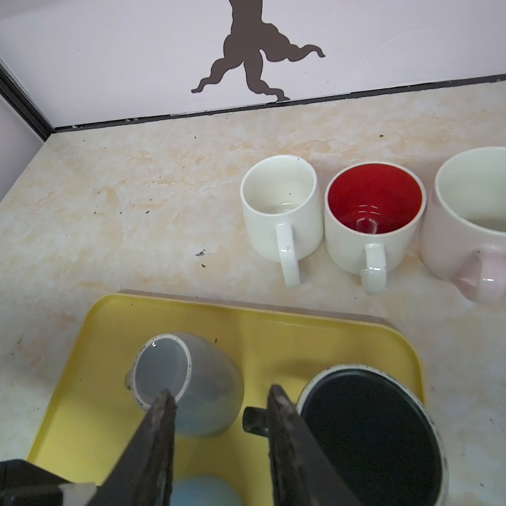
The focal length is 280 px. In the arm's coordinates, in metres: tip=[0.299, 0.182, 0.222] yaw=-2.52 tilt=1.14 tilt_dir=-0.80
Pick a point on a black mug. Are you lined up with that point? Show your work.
Black mug: at (372, 427)
Where the gripper would land, going straight down: (294, 449)
Gap right in the image: about 0.057 m
Gap up in the image: about 0.004 m
Image right, in the arm's axes = (cos(yaw), sin(yaw)) = (cos(-2.52), sin(-2.52)) = (-0.813, -0.582)
Image up, in the arm's axes = (-sin(yaw), cos(yaw)) = (0.582, -0.813)
Move = gap right * image right + gap up * image up = 0.057 * (-0.813, -0.582) + 0.004 * (0.582, -0.813) = (-0.044, -0.036) m
New position = tip + move = (0.299, 0.182) + (-0.044, -0.036) = (0.255, 0.146) m
Length of the move = sqrt((-0.044)^2 + (-0.036)^2) = 0.057 m
Lined up (within 0.02 m)? 0.057 >= 0.02, so no
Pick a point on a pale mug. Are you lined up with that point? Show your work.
Pale mug: at (375, 194)
Where the gripper would land, going straight down: (294, 449)
Gap right in the image: about 0.125 m
Gap up in the image: about 0.211 m
Image right, in the arm's axes = (cos(yaw), sin(yaw)) = (cos(-2.52), sin(-2.52)) = (-0.813, -0.582)
Image up, in the arm's axes = (-sin(yaw), cos(yaw)) = (0.582, -0.813)
Move = gap right * image right + gap up * image up = 0.125 * (-0.813, -0.582) + 0.211 * (0.582, -0.813) = (0.021, -0.244) m
New position = tip + move = (0.299, 0.182) + (0.021, -0.244) = (0.320, -0.062) m
Length of the move = sqrt(0.021^2 + (-0.244)^2) = 0.245 m
Lined up (within 0.02 m)? 0.245 >= 0.02, so no
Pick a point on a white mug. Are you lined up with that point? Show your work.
White mug: at (504, 197)
Where the gripper would land, going straight down: (294, 449)
Gap right in the image: about 0.214 m
Gap up in the image: about 0.164 m
Image right, in the arm's axes = (cos(yaw), sin(yaw)) = (cos(-2.52), sin(-2.52)) = (-0.813, -0.582)
Image up, in the arm's axes = (-sin(yaw), cos(yaw)) = (0.582, -0.813)
Move = gap right * image right + gap up * image up = 0.214 * (-0.813, -0.582) + 0.164 * (0.582, -0.813) = (-0.079, -0.258) m
New position = tip + move = (0.299, 0.182) + (-0.079, -0.258) = (0.220, -0.076) m
Length of the move = sqrt((-0.079)^2 + (-0.258)^2) = 0.270 m
Lined up (within 0.02 m)? 0.270 >= 0.02, so no
